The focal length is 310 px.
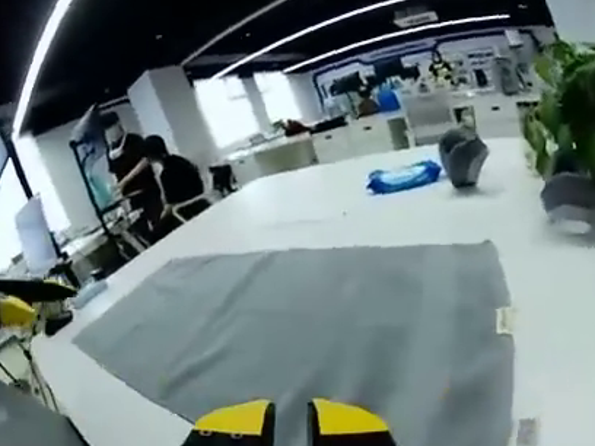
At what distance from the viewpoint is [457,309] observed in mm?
281

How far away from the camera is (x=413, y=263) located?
1.274ft

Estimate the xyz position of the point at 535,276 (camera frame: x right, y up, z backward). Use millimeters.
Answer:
(276, -50, -274)

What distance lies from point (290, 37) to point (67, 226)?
5145 mm

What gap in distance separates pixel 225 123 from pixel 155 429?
19.845ft

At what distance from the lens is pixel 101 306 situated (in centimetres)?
60.8

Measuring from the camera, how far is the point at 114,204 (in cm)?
185.9

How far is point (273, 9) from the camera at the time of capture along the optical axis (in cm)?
414.7

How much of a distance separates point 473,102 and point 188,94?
4.20 meters

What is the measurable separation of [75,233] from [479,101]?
4.41m

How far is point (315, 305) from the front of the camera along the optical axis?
0.37 m

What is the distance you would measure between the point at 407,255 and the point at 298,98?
6.79 m

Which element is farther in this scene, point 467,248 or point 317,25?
point 317,25

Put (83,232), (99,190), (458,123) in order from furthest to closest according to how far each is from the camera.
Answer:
(83,232), (458,123), (99,190)

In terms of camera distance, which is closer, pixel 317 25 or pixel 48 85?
pixel 48 85

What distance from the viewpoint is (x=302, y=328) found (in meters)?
0.34

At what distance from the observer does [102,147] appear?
1737mm

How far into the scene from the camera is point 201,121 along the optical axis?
480.6 centimetres

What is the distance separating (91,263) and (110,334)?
258.1cm

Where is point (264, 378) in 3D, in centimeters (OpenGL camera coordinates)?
(-3.2, -15.3, -27.8)

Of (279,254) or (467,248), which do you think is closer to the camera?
(467,248)

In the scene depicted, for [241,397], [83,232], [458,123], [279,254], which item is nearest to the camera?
[241,397]

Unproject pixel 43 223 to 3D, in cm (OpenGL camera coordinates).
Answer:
(-83.0, 3.0, -76.2)
